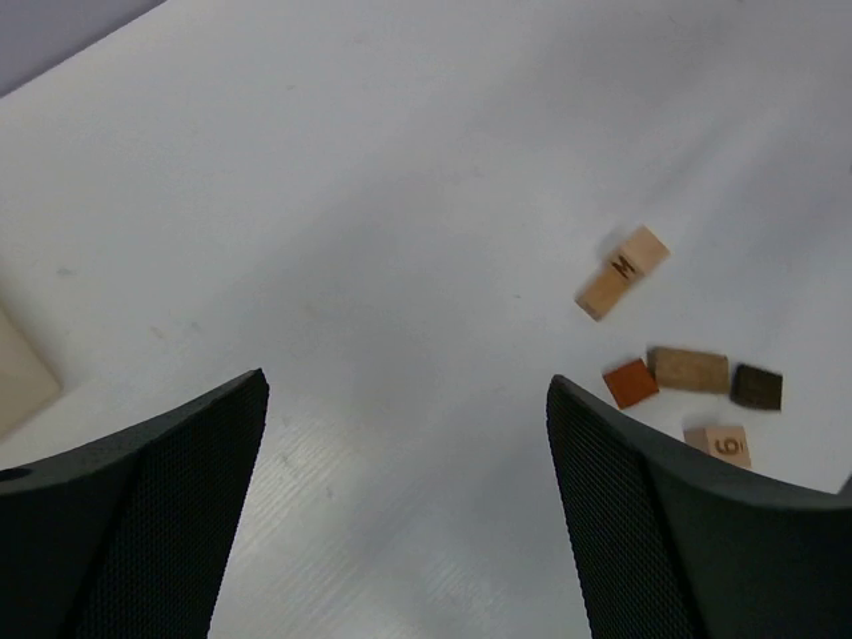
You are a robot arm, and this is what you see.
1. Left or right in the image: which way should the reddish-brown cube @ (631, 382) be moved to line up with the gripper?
left
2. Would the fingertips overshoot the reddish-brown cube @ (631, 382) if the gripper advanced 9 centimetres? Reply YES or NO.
NO
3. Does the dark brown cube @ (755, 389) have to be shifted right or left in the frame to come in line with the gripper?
left
